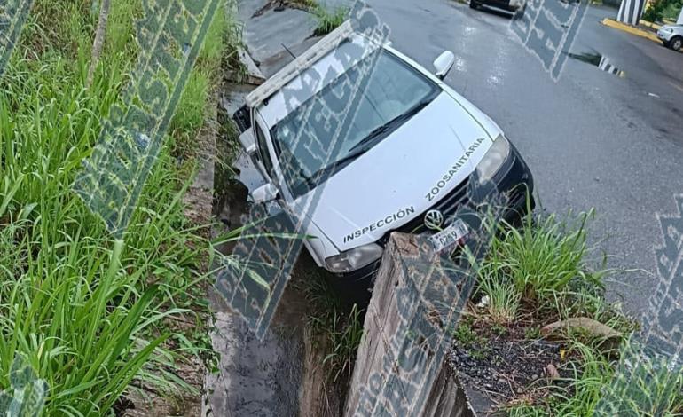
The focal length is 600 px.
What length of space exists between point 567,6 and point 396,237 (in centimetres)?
1139

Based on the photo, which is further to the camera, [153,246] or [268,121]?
[268,121]

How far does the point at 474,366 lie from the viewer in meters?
2.34

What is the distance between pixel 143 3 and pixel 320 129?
2361mm

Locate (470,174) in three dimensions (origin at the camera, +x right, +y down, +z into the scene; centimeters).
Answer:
(90, -24, 417)

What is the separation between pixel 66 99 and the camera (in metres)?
3.48

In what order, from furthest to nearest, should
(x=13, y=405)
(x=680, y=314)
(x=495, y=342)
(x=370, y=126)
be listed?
(x=370, y=126), (x=680, y=314), (x=495, y=342), (x=13, y=405)

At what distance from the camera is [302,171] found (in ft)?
14.8

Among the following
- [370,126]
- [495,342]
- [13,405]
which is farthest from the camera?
[370,126]

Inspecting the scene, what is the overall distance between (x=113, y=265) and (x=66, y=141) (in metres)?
1.22

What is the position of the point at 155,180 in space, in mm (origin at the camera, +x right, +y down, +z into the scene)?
(-963, -145, 3090)

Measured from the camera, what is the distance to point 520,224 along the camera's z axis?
11.8 ft

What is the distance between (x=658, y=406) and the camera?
2027 mm

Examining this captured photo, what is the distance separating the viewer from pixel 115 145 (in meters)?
3.17

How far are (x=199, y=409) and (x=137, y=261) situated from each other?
0.68 m

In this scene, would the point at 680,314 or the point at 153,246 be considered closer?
the point at 153,246

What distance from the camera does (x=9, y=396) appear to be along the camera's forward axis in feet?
5.57

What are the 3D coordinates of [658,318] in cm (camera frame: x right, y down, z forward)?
(199, 69, 375)

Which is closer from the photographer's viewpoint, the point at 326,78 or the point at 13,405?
the point at 13,405

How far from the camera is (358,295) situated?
4109mm

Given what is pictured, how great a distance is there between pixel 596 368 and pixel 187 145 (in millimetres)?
2972

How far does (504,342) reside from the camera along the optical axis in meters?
2.47

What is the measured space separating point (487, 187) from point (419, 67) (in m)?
1.44
